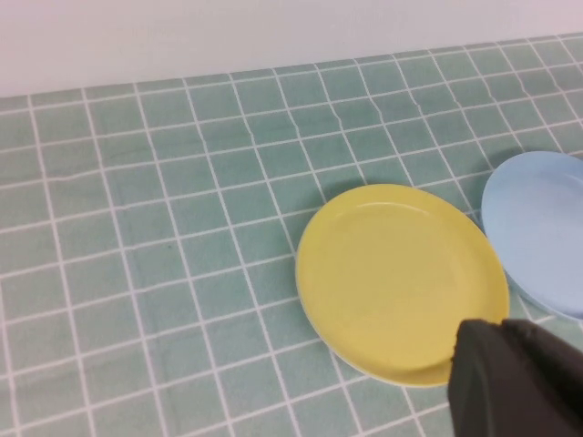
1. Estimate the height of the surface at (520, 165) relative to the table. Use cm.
1.9
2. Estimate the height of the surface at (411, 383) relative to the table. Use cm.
2.0
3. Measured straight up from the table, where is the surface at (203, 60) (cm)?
2.0
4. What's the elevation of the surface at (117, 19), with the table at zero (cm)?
8.2
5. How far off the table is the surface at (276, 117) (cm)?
0.0
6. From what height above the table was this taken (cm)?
46.3
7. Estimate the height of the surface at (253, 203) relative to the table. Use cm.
0.0
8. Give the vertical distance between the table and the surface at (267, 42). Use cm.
3.5
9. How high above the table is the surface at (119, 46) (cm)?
4.8
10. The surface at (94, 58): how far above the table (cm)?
3.7
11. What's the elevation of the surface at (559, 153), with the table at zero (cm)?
2.5
